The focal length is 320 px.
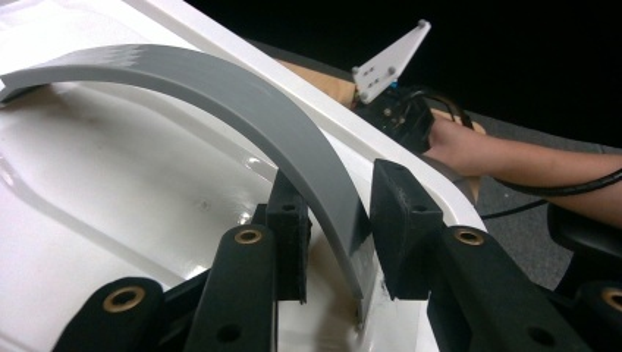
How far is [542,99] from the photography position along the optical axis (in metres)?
1.038

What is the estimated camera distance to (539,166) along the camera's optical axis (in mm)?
350

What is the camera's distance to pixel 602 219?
36.8 centimetres

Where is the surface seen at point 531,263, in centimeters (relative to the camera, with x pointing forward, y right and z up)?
(111.1, 77.6, -30.6)

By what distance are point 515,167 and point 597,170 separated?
85 mm

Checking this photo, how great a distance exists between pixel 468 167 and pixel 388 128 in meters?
0.109

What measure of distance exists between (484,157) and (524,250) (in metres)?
1.015

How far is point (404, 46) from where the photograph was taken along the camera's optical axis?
310mm

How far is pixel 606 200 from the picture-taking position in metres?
0.349

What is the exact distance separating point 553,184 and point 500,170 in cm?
6.0

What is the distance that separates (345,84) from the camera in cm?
52.3

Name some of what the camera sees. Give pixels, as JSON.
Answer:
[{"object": "lid", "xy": [131, 191]}]

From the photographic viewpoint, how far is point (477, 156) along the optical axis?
0.348 meters

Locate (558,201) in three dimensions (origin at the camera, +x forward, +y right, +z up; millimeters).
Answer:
(373, 292, -30)

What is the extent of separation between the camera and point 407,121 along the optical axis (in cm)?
32.3
